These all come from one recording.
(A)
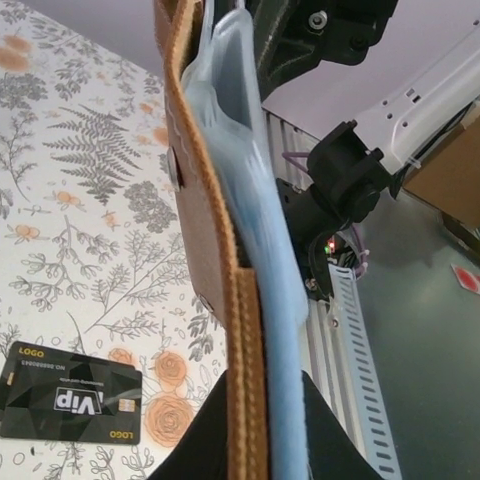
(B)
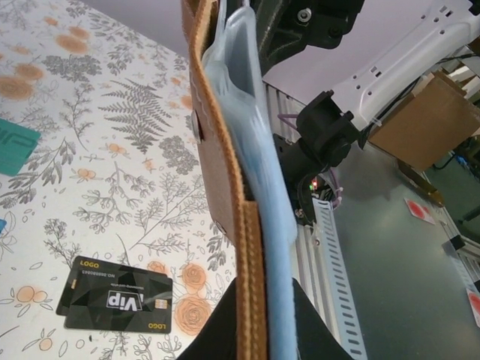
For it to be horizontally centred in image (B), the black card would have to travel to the right.
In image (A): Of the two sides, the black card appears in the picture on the left.
